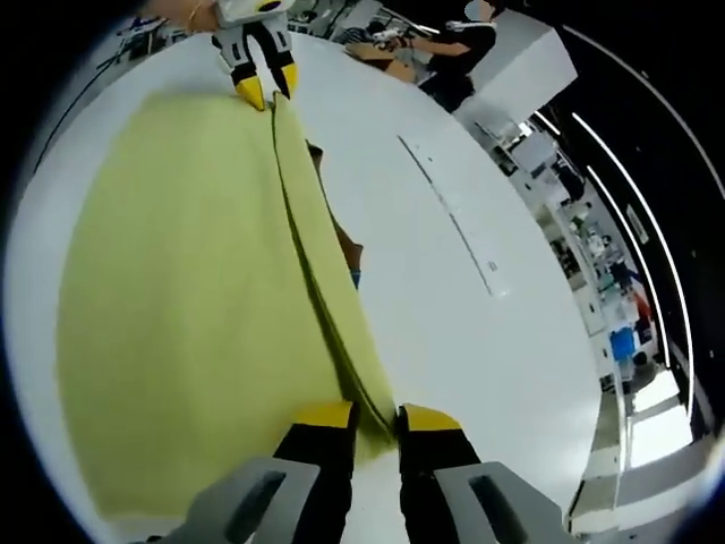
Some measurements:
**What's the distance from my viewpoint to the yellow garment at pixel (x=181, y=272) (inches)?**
3.7 in.

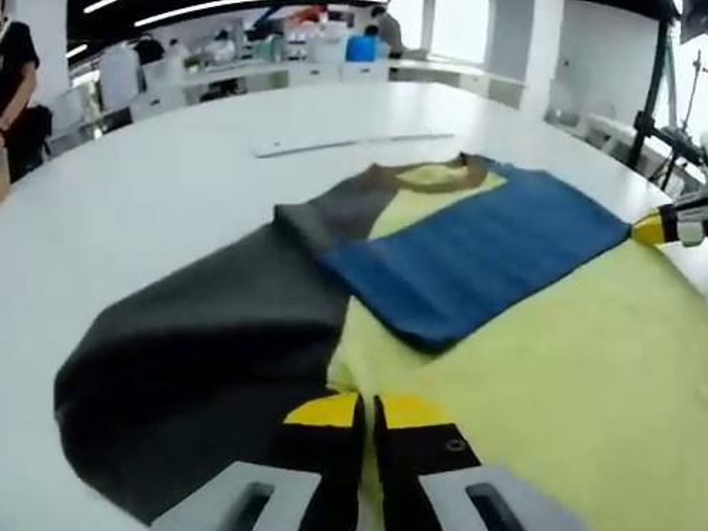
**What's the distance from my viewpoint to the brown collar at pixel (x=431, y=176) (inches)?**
11.0 in.

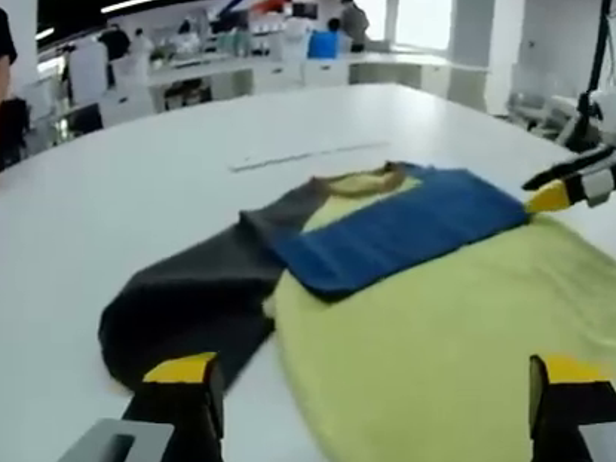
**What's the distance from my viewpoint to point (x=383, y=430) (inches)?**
6.1 in.

